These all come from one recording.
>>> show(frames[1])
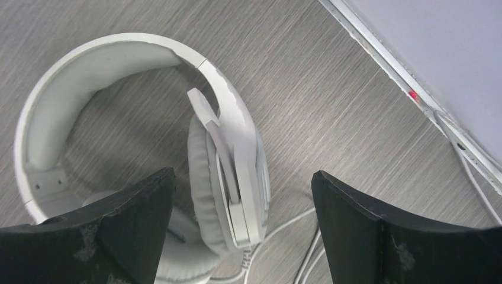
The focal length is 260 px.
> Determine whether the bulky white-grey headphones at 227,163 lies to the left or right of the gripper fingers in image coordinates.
left
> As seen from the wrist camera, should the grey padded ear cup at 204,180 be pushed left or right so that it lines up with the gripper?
right
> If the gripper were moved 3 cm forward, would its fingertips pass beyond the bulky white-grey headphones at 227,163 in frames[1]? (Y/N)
Y
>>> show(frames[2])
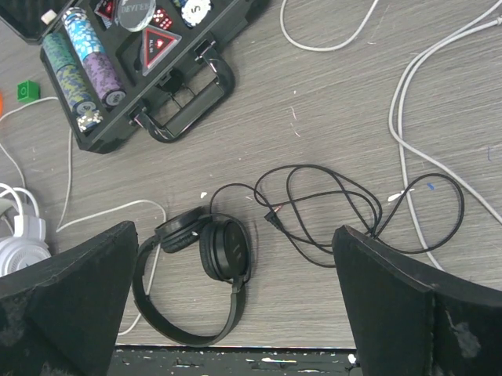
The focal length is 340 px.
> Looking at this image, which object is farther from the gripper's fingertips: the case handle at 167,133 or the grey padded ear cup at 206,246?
the case handle
